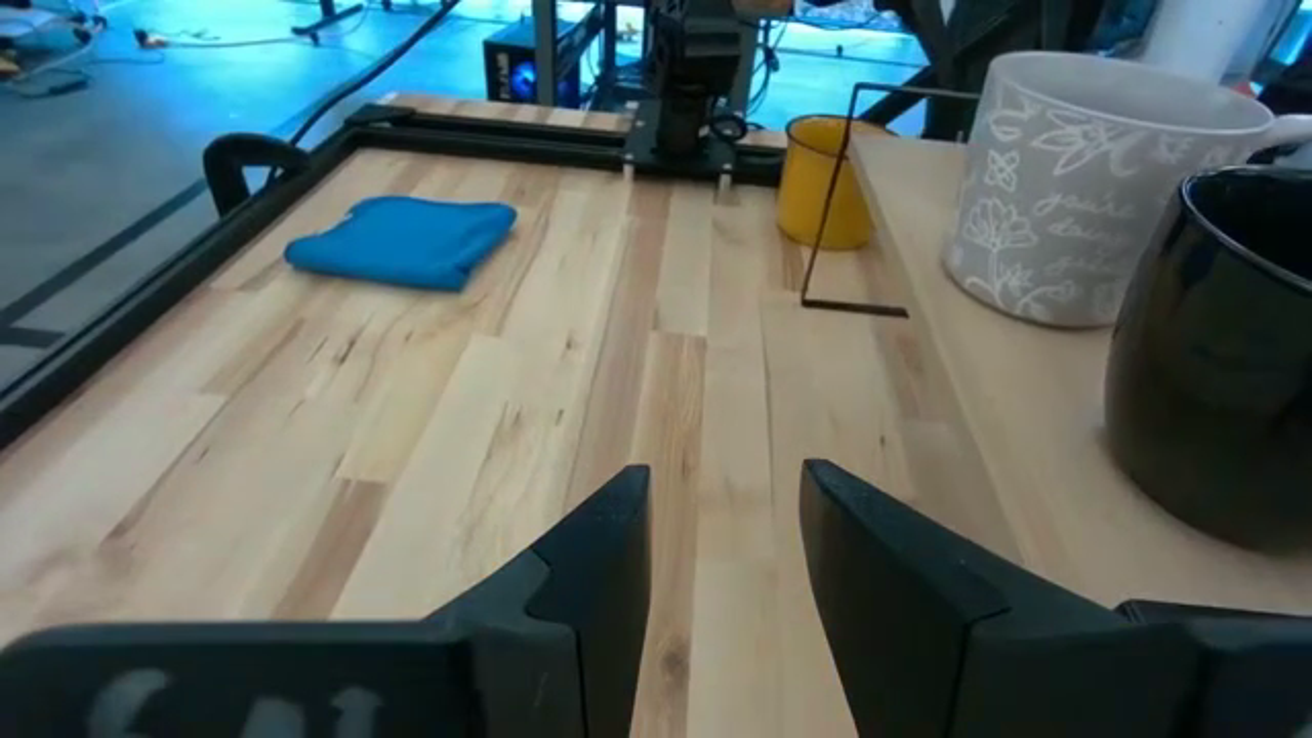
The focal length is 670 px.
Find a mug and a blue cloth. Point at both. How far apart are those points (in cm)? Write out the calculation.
Mug: at (1095, 130), depth: about 24.4 cm
Blue cloth: at (406, 242), depth: about 56.5 cm
Difference across the image: about 37.9 cm
Depth difference = 56.5 - 24.4 = 32.1 cm
Distance = sqrt(difference across the image^2 + depth difference^2) = sqrt(37.9^2 + 32.1^2) = 49.7 cm
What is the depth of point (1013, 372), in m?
0.270
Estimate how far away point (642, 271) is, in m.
0.588
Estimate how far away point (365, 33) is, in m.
3.928
